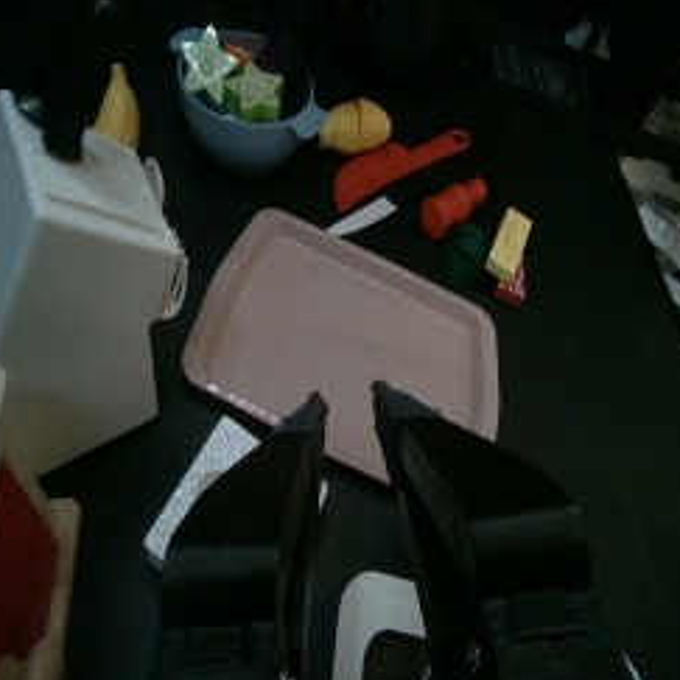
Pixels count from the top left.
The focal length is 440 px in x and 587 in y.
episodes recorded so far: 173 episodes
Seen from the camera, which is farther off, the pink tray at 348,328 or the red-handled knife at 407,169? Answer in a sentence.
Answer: Out of the pink tray at 348,328 and the red-handled knife at 407,169, the one further from the camera is the red-handled knife.
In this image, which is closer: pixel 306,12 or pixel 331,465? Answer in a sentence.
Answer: Comparing pixel 306,12 and pixel 331,465, the smaller distance from the camera belongs to pixel 331,465.
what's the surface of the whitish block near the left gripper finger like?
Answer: it's covered in small dark speckles on a pale background.
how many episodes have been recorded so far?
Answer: 173 episodes
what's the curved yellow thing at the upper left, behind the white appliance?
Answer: a toy banana
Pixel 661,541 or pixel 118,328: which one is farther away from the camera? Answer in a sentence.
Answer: Of the two, pixel 661,541 and pixel 118,328, the farther is pixel 661,541.
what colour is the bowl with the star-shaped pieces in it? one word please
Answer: blue
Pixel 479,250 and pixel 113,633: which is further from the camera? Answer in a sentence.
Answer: In terms of distance to the camera, between pixel 479,250 and pixel 113,633 the larger belongs to pixel 479,250.
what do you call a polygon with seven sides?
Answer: a heptagon
